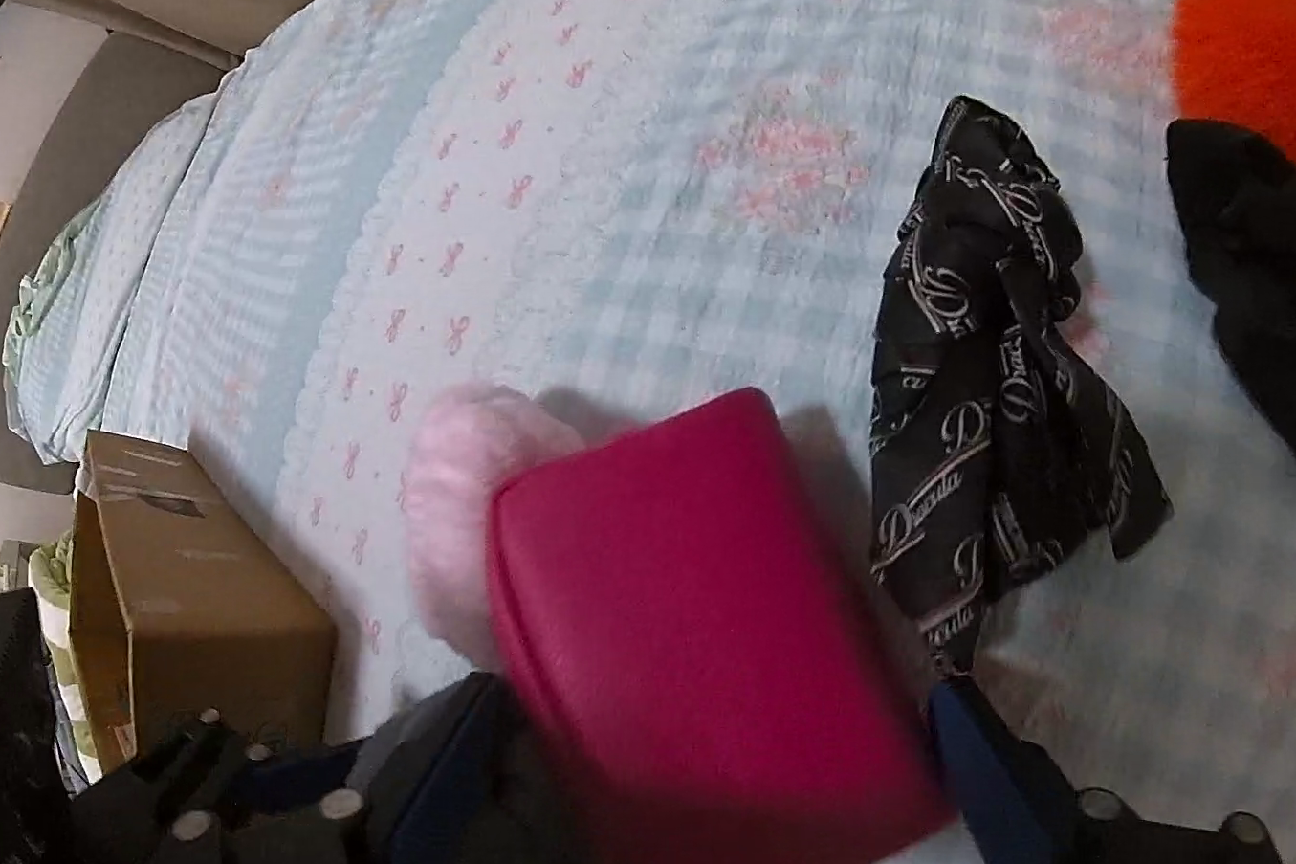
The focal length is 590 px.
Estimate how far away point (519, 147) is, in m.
0.186
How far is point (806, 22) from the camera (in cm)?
14.2
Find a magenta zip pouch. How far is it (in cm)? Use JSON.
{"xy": [704, 654], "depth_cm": 9.3}
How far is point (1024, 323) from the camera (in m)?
0.086
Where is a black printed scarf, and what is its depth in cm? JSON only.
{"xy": [1001, 406], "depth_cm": 8.9}
